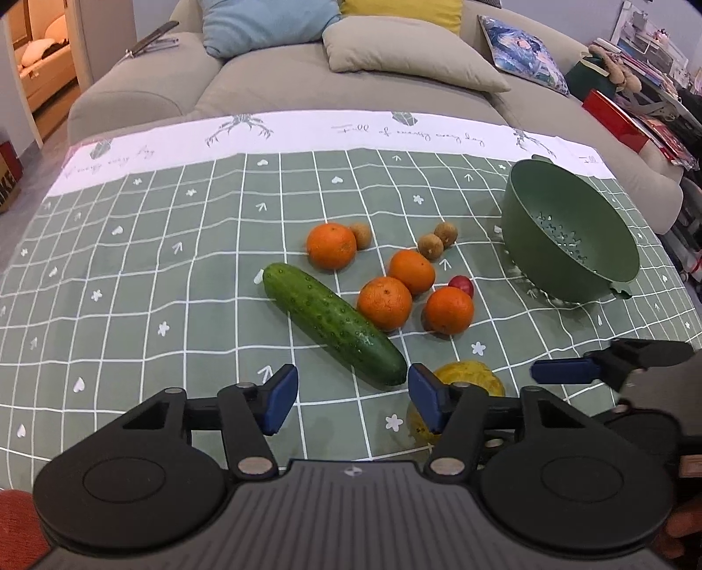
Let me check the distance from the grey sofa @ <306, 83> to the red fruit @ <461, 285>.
56.0 cm.

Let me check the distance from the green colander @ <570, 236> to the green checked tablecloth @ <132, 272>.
55.4 cm.

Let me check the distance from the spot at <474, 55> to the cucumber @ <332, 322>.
85.0 cm.

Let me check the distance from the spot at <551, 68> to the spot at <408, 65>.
69.2 cm.

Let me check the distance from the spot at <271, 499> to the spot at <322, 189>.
37.4 cm.

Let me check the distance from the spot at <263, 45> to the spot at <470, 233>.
86.4 cm.

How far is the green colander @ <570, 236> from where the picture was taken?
38.5 cm.

